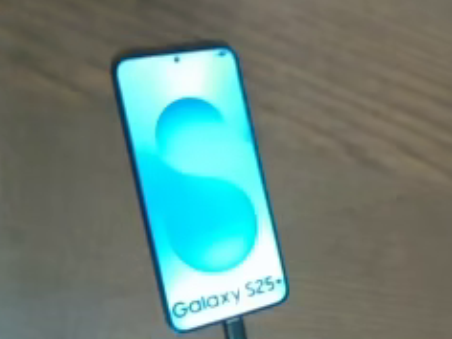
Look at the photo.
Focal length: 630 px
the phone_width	2.9in
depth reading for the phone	14.0in
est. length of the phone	6.2in
